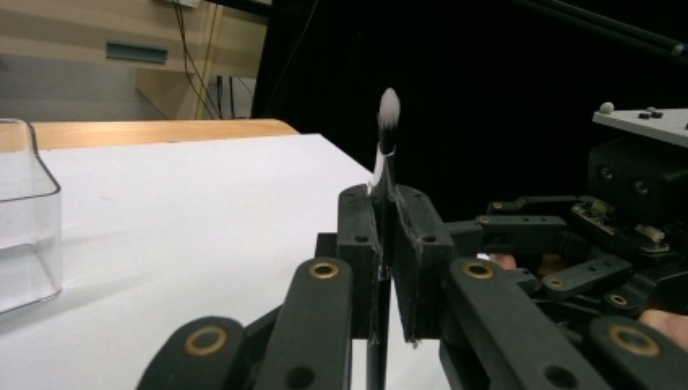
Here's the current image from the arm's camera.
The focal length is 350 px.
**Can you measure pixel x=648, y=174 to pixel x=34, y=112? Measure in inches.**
74.6 inches.

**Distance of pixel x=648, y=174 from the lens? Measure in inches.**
6.5 inches.

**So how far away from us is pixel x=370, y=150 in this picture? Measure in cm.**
151.3 centimeters.

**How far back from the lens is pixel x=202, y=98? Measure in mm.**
1650 millimeters.

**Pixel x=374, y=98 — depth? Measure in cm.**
146.9 centimeters.

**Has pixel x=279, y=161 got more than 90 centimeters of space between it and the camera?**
No.

